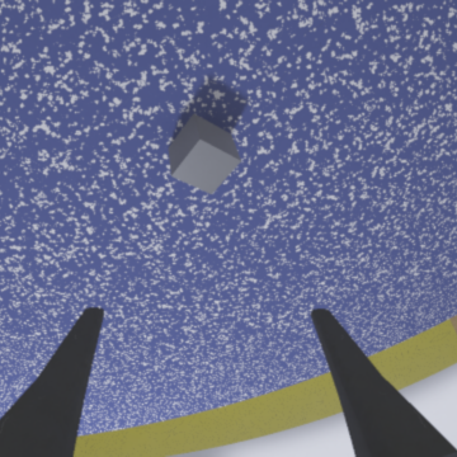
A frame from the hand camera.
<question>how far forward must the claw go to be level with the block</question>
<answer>91 mm from the fingertips.</answer>
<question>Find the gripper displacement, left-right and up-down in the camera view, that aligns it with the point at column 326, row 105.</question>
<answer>The offset is 77 mm to the right and 54 mm up.</answer>
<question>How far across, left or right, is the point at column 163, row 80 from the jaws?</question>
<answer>Roughly 20 mm to the left.</answer>
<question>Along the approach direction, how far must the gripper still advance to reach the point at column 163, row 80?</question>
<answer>I'd say 105 mm.</answer>
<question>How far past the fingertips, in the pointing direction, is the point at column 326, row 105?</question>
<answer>Still 119 mm.</answer>
